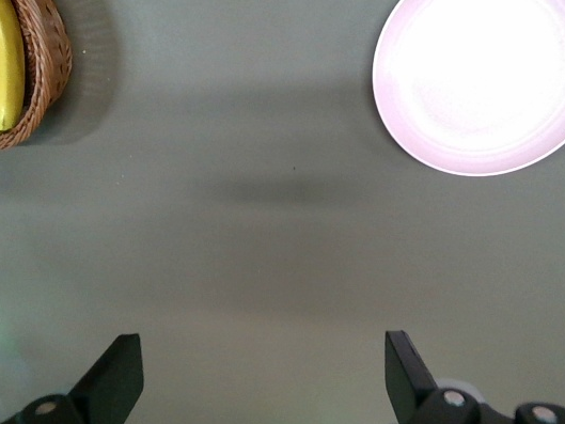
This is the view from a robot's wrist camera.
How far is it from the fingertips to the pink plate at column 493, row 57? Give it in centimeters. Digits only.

34.2

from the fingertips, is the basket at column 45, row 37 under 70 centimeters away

Yes.

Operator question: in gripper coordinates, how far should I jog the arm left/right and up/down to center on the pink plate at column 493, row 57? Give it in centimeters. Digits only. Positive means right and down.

19.9, -15.6

